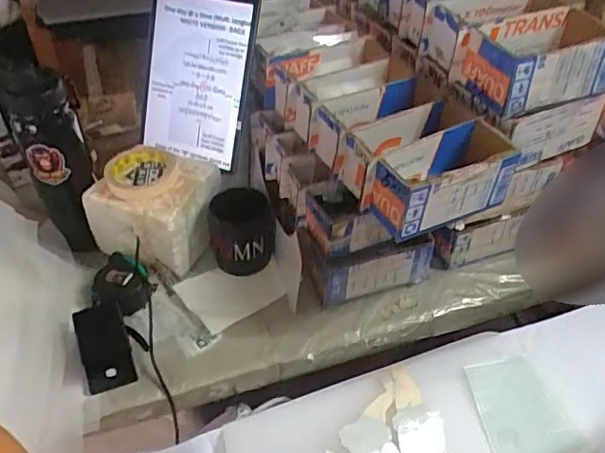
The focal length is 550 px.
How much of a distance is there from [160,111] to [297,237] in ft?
1.045

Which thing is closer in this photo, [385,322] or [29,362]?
[29,362]

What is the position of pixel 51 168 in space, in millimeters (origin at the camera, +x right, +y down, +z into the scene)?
(-324, -75, 707)

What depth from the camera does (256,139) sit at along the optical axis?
821 millimetres

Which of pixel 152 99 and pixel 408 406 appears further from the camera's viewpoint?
pixel 152 99

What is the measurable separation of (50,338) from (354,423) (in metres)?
0.386

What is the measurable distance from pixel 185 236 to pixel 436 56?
420 millimetres

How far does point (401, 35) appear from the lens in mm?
792

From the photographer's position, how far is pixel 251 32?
0.762m

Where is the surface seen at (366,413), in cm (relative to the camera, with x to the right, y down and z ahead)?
(5.4, 15.7, 45.8)

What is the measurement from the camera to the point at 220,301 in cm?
71.9

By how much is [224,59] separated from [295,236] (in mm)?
263

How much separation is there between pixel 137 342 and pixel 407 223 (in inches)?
14.50

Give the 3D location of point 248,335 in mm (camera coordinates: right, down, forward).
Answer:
(-68, 138, 690)

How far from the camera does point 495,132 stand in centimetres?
61.8

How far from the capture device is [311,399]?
1.636 feet

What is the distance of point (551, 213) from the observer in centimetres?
75.2

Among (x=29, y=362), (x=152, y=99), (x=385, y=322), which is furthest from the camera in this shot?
(x=152, y=99)

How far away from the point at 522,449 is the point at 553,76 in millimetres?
403

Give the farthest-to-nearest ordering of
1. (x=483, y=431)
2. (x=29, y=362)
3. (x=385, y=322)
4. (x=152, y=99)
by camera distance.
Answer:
(x=152, y=99) > (x=385, y=322) > (x=29, y=362) > (x=483, y=431)

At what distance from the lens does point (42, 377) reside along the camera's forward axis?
0.614 meters

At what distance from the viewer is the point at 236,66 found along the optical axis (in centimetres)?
74.5
